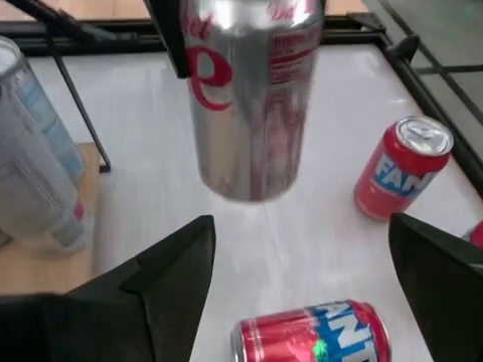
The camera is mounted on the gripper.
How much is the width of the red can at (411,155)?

2.4 inches

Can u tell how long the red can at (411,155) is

5.0 inches

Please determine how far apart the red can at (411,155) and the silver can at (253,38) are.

8.6 inches

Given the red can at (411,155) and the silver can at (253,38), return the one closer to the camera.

The silver can

